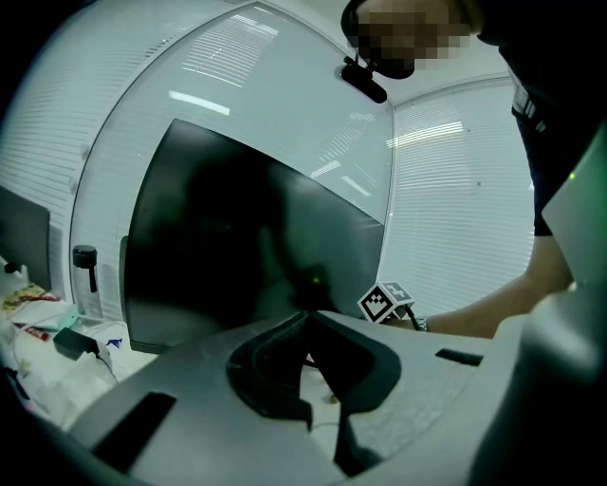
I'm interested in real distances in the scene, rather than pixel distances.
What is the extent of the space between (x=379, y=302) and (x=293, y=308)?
168mm

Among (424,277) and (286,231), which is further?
(424,277)

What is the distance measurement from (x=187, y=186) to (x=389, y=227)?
927 mm

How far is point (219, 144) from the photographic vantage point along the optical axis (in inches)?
6.89

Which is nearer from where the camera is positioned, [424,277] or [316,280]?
[316,280]

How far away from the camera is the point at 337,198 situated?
0.326 metres

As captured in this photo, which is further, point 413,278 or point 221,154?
point 413,278

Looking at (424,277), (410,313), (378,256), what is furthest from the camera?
(424,277)

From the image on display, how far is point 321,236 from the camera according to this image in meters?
0.303

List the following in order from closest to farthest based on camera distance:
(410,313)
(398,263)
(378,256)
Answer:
(410,313) → (378,256) → (398,263)

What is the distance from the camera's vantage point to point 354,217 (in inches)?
14.45

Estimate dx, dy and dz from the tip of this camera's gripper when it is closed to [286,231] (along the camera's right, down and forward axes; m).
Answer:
(-0.042, -0.073, 0.145)

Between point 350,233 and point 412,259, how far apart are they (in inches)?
21.58

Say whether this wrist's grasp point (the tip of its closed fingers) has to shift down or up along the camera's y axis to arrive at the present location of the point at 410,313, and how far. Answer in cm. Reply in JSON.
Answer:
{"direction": "down", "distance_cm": 7.5}

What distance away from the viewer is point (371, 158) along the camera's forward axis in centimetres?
68.5

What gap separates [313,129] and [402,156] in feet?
2.306

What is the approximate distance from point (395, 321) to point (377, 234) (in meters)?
0.287

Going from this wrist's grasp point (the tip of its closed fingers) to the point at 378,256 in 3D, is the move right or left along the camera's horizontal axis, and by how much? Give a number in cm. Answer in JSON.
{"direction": "right", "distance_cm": 24.5}

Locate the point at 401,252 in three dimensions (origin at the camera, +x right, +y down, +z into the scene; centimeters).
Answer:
(53.5, 6.3, 71.0)

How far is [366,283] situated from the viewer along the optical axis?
42.8 cm

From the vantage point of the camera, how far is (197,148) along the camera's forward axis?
0.158 m

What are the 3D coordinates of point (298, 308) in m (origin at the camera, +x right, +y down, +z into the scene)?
(-0.015, 0.137, 0.278)

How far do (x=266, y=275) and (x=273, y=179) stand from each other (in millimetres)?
166

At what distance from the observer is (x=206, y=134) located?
0.161m

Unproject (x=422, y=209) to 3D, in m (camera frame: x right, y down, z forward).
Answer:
(0.640, -0.178, 0.647)

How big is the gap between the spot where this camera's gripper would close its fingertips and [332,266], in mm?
227

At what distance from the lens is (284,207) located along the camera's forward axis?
24.8 centimetres
